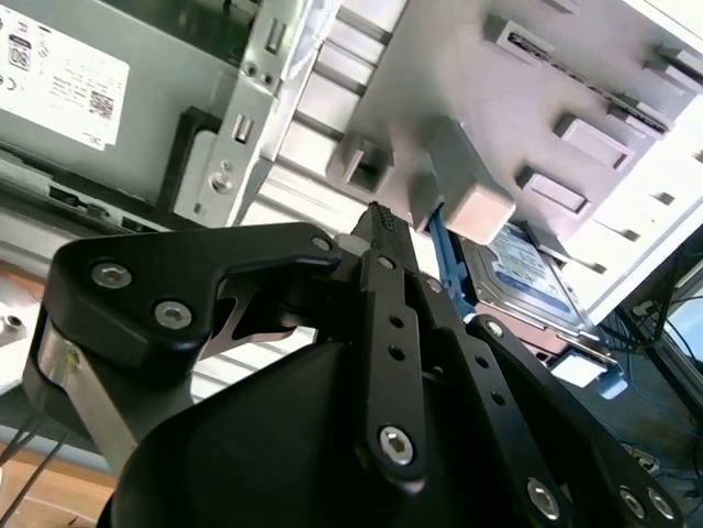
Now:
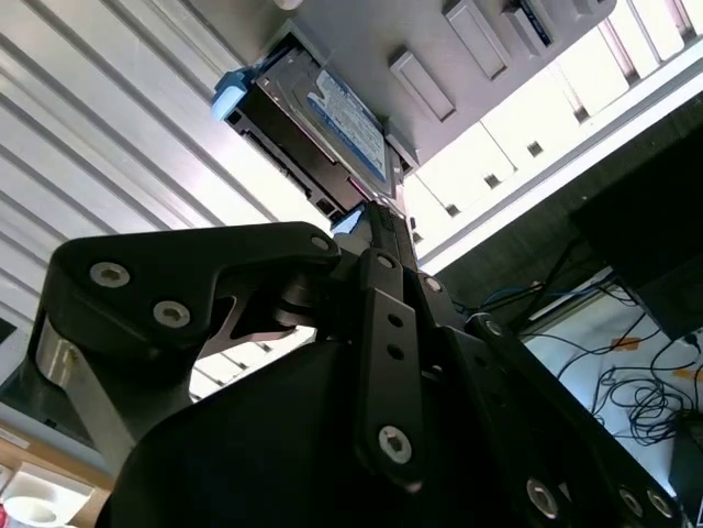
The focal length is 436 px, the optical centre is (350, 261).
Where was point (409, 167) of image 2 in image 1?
[563, 263]
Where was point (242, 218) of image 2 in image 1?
hidden
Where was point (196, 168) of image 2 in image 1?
hidden
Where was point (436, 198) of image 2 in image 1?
[582, 265]
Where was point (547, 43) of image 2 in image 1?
[662, 132]
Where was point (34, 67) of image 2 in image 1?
hidden
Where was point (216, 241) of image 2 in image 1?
on the gripper
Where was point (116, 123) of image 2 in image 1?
hidden
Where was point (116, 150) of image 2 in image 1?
hidden
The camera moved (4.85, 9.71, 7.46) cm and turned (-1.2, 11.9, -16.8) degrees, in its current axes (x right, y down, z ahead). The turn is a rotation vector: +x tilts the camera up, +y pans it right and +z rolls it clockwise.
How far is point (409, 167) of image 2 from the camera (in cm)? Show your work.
In image 1: (563, 263)
Lens distortion: small
Without the rotation = (563, 263) rotated by (1.2, -11.9, 16.8) degrees = (453, 299)
Shift in y = 299 − 167 = 132 px
Pixels from centre = 299 − 261 = 38 px
Depth = (focal length × move down − pixels from centre × move ahead) ÷ shift = (436 × 9.71 − 38 × 7.46) ÷ 132 = (4233.56 − 283.48) ÷ 132 = 3950.08 ÷ 132 = 29.9 cm
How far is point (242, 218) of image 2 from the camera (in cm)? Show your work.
In image 1: hidden, so can't triangulate
Estimated depth ≈ 37.8 cm
